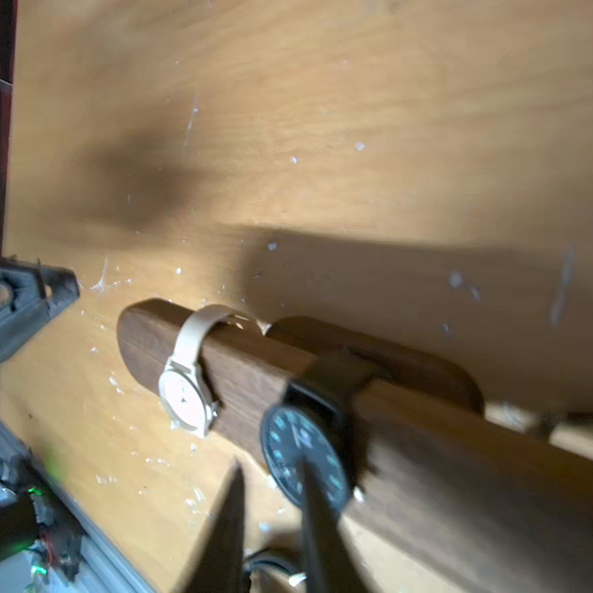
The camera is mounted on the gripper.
How far left/right must the TCP travel to sit in line with the white watch?
[A] 3.7 cm to the right [B] 3.7 cm to the left
B
Suppose you drive the end effector forward by 9 cm. Would you still come up short of the white watch?
[A] No [B] Yes
A
